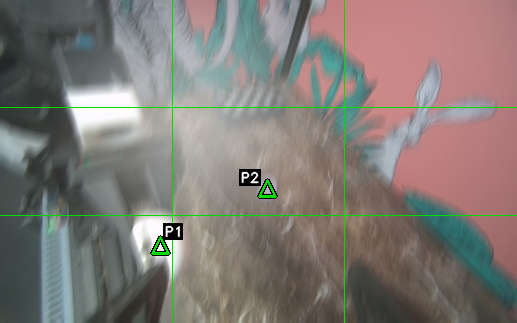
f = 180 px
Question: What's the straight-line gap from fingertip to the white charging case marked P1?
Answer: About 6.9 cm straight-line.

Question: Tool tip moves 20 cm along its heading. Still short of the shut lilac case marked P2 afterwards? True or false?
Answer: true

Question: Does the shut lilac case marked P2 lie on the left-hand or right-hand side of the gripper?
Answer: Pretty sure it's right.

